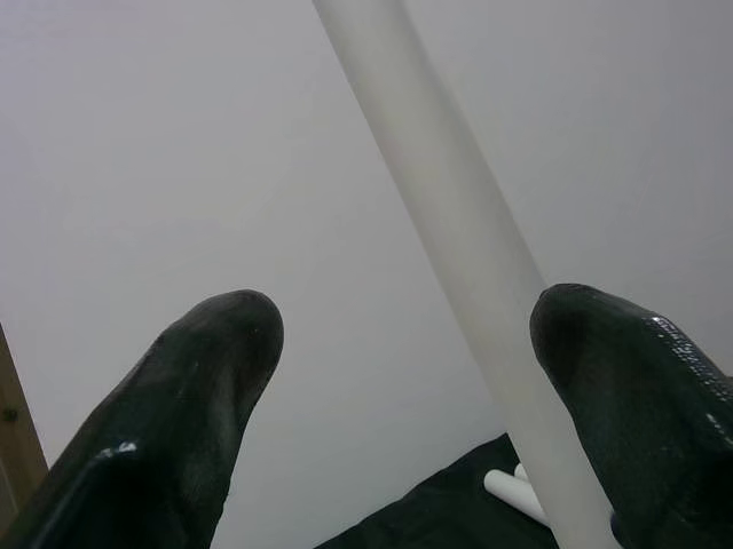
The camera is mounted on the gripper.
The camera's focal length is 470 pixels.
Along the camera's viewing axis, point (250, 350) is 0.087 meters out.
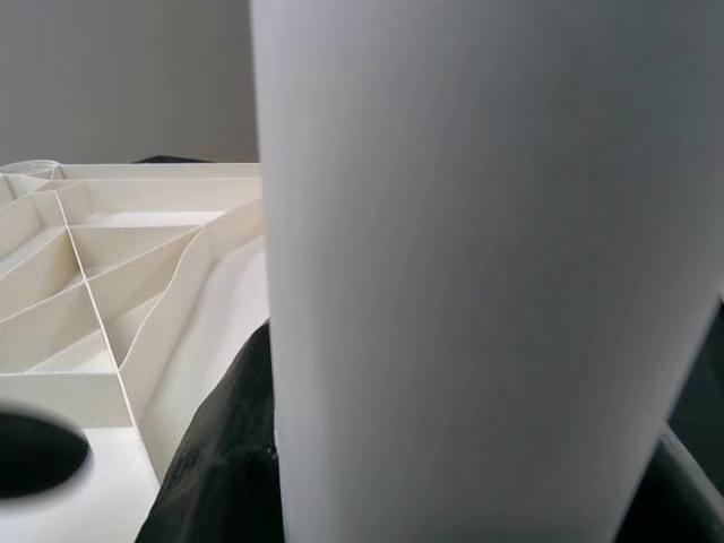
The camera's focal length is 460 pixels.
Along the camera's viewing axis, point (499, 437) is 0.060 meters out.
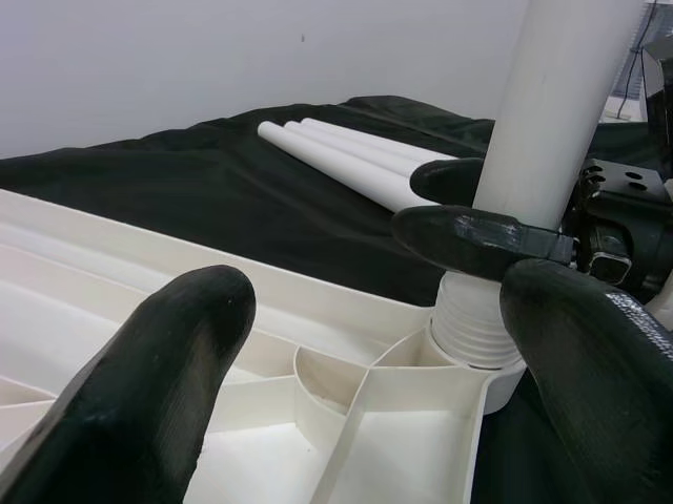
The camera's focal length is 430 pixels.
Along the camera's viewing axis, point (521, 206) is 0.163 meters out.
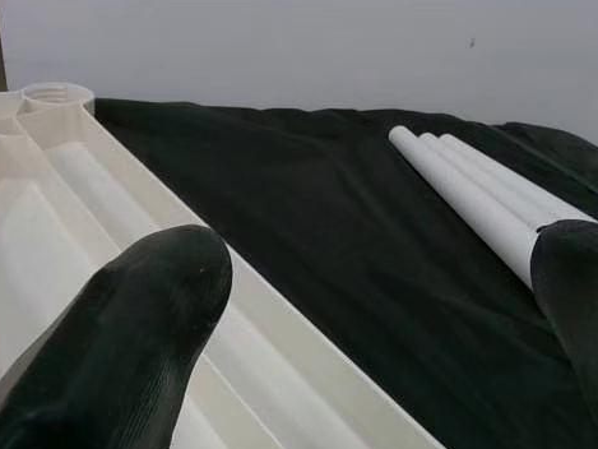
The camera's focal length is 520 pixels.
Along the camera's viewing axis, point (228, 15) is 0.517 meters out.
